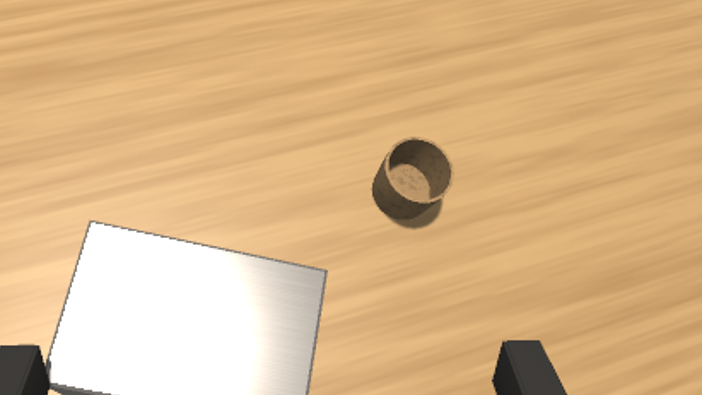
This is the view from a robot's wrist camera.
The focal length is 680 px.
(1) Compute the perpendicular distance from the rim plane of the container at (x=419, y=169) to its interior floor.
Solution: 2.4 cm
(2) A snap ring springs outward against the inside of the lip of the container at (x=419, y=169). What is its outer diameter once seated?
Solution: 2.8 cm
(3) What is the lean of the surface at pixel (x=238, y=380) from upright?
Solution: 90 deg
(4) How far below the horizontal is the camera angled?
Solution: 66 deg
